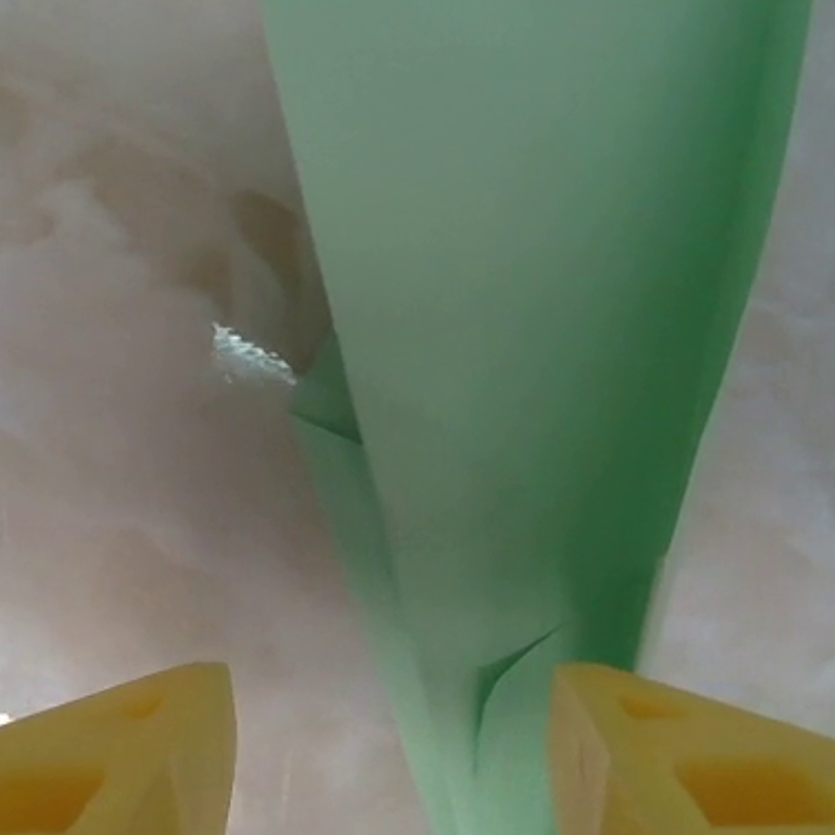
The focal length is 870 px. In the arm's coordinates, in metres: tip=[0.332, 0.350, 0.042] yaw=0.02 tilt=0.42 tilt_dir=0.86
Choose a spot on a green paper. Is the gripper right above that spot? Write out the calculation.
Green paper: pixel (537, 65)
Going straight down, the gripper lands at: (323, 587)
Error right in the picture ≈ 0.028 m
Error up in the picture ≈ 0.072 m
Picture right, in the arm's axes = (cos(yaw), sin(yaw)) = (cos(0.02), sin(0.02)) = (1.000, 0.020)
Picture up, in the arm's axes = (-sin(yaw), cos(yaw)) = (-0.020, 1.000)
Move = error right * picture right + error up * picture up = 0.028 * (1.000, 0.020) + 0.072 * (-0.020, 1.000) = (0.027, 0.073) m
New position = tip + move = (0.332, 0.350) + (0.027, 0.073) = (0.359, 0.423) m
Distance to move = sqrt(0.027^2 + 0.073^2) = 0.078 m
Lined up (within 0.02 m)? 0.078 >= 0.02, so no
